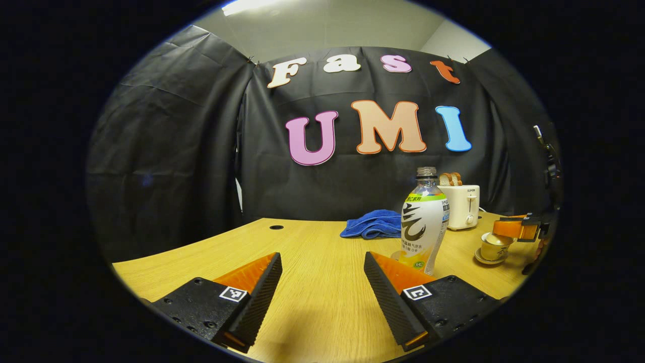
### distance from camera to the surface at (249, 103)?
0.911 m.

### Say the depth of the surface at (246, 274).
0.097 m from the camera.

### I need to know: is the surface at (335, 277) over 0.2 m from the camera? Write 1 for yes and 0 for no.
1

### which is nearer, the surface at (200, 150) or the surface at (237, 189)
The surface at (200, 150) sits closer.

